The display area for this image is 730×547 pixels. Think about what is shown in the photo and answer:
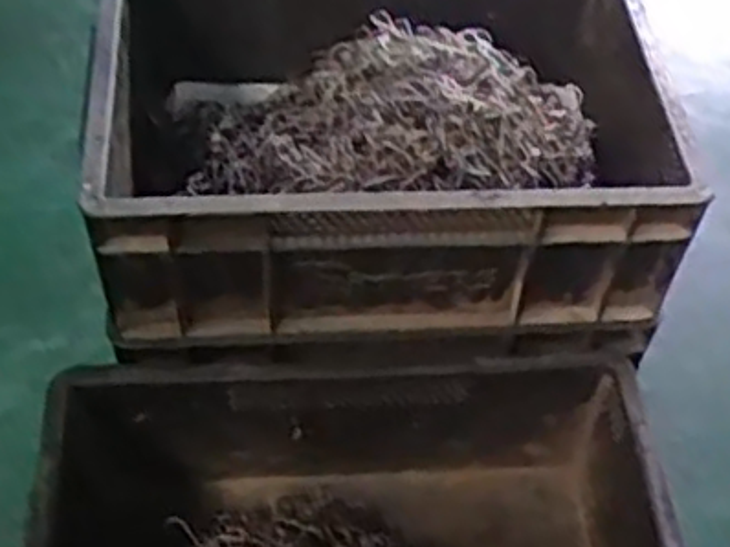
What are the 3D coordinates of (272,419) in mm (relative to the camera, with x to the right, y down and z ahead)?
(-56, 88, 661)

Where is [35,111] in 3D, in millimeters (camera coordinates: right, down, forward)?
(-318, -156, 1079)

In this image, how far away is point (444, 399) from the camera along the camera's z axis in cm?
66.2

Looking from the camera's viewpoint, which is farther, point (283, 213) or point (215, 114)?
point (215, 114)

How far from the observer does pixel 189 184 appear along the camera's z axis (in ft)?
2.27

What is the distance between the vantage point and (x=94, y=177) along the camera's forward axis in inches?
22.76

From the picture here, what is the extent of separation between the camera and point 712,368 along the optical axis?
0.94m

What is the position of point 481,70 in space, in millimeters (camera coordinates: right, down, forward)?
(70, -121, 664)

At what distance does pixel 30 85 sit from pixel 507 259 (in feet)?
2.11

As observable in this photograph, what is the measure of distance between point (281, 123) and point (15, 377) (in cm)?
35.3

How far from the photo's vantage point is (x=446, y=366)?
25.55 inches

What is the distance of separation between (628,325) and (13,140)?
2.135 ft

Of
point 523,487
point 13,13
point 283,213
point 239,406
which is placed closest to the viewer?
point 283,213

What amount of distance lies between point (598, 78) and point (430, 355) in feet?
0.83

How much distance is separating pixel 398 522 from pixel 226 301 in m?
0.19

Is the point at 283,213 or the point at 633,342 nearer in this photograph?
the point at 283,213

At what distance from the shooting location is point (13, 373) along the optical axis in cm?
90.8

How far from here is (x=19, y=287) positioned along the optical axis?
97.0 cm

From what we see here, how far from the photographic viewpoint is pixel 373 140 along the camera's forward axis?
66.7cm

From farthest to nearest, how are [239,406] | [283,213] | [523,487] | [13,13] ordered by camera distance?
[13,13] → [523,487] → [239,406] → [283,213]

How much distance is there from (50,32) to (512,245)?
727mm

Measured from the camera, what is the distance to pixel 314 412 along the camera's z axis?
66.1 centimetres

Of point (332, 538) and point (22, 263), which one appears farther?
point (22, 263)
